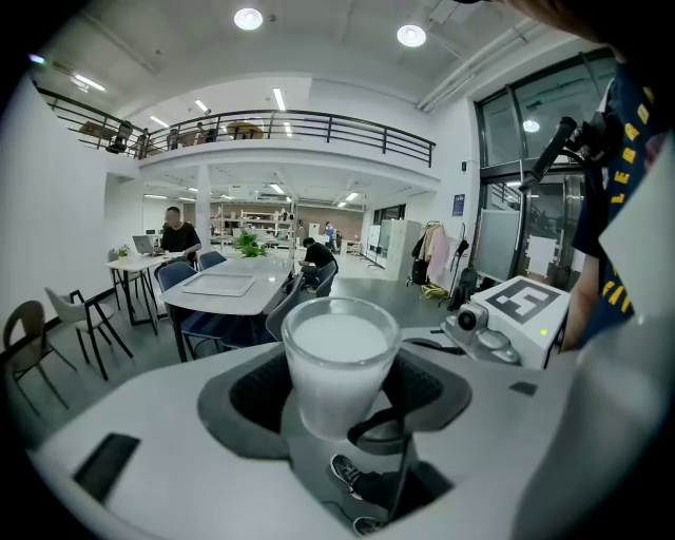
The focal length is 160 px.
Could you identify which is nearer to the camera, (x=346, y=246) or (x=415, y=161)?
(x=415, y=161)

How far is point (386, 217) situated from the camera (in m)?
6.081

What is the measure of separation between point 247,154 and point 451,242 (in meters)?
4.615

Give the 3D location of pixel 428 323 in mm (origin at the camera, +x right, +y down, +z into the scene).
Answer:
(1370, 870, 2155)

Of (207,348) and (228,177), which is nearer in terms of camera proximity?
(207,348)

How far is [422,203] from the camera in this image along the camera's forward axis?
13.061ft

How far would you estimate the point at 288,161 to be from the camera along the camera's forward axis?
9.256 feet

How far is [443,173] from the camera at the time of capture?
3.097 m

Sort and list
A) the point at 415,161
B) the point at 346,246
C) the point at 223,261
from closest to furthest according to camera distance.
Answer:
the point at 223,261, the point at 415,161, the point at 346,246

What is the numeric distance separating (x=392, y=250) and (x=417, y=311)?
2.542 m

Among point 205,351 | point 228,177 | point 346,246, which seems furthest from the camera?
point 346,246

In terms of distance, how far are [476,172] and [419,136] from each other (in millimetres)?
1799

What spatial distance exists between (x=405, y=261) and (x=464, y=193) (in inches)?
88.73

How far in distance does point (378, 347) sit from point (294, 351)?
1.43 inches

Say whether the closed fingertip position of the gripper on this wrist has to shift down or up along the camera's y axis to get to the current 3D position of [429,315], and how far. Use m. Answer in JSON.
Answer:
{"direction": "down", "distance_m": 0.768}

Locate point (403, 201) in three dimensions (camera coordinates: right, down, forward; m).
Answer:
(2.193, -2.164, 4.950)

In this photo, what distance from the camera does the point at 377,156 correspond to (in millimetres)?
2959

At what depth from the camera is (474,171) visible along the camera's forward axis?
2.308 meters

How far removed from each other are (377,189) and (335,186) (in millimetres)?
1402

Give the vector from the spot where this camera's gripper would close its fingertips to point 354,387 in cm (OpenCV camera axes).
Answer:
(-0.1, -0.1, -5.1)

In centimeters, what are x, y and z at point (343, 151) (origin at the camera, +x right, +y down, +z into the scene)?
(10.2, -234.6, 284.7)

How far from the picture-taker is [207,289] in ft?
2.477

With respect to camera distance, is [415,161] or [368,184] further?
[368,184]

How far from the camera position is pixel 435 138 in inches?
124.44

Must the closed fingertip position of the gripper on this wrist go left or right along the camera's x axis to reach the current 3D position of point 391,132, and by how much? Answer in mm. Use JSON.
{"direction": "right", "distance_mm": 1286}

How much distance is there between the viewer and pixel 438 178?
3.244 meters

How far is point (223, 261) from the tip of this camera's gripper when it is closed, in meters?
1.775
